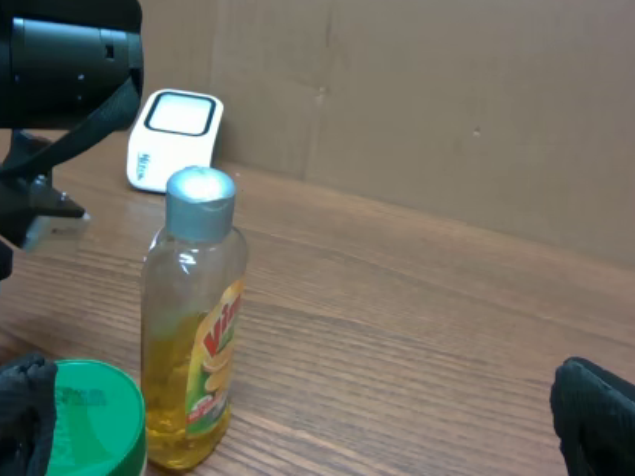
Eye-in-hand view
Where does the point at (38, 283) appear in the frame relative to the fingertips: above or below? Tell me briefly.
In the frame, the point at (38, 283) is above the fingertips.
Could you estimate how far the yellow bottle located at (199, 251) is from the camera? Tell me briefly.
It's roughly 223 mm from the lens.
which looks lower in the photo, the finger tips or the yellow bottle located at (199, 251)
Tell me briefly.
In the photo, the finger tips appear lower than the yellow bottle located at (199, 251).
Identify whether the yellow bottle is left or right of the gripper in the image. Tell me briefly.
Left for the yellow bottle.
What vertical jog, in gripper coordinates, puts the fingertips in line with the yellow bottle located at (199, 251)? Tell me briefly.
Go 43 mm down.
